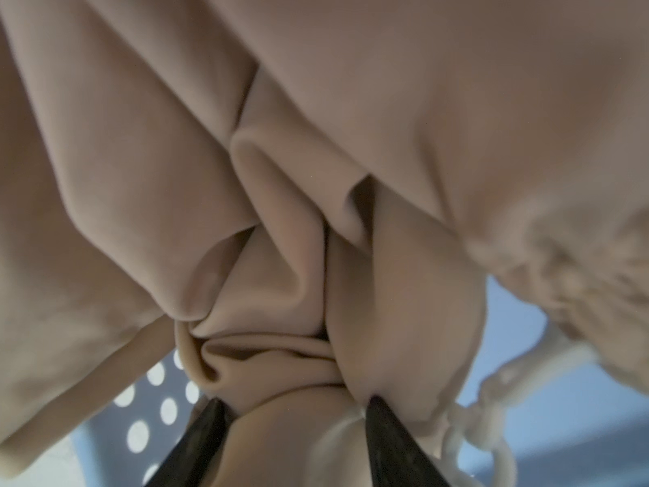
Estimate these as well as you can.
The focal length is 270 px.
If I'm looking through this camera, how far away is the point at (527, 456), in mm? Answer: 135mm
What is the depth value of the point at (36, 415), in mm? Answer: 73mm
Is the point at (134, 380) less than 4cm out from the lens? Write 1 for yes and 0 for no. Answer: 0
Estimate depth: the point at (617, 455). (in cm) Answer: 13.2cm
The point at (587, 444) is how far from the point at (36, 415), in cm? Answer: 22.0cm
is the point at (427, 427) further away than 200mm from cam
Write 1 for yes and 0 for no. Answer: 0
